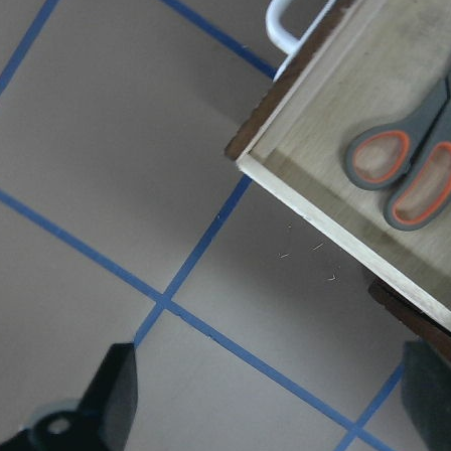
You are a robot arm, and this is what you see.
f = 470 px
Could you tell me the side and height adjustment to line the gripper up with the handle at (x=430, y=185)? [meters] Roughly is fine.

Right by 0.13m, up by 0.06m.

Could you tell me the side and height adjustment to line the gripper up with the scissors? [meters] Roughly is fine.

Right by 0.13m, up by 0.09m.

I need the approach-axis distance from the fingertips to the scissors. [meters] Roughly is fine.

0.19m.

